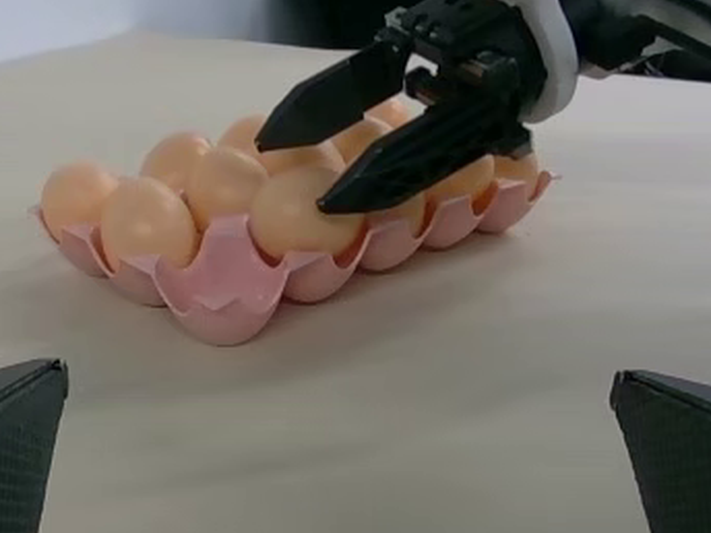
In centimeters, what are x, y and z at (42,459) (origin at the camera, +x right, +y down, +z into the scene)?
(-3.6, 2.2, 9.0)

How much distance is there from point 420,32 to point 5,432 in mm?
281

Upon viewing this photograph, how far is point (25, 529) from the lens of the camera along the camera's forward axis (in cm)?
8.2

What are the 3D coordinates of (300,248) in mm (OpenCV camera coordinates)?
(-22, -6, 315)

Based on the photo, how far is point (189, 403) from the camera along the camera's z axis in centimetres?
26.0

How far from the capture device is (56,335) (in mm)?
304

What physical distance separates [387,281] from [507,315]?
2.10 inches

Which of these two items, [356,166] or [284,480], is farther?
[356,166]

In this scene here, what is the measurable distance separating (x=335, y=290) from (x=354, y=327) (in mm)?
31

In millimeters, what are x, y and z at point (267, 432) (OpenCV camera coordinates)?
(-27, 51, 244)

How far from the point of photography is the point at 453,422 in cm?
25.6

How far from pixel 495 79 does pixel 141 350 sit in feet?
0.53

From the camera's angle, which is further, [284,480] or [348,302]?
[348,302]

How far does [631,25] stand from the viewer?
32.8cm

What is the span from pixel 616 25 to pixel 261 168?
14.8 cm

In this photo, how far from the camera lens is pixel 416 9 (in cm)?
34.2

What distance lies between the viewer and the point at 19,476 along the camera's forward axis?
8.1 cm

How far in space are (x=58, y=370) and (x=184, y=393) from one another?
0.17m

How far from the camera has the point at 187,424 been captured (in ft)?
0.81

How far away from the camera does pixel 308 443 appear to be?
240 mm
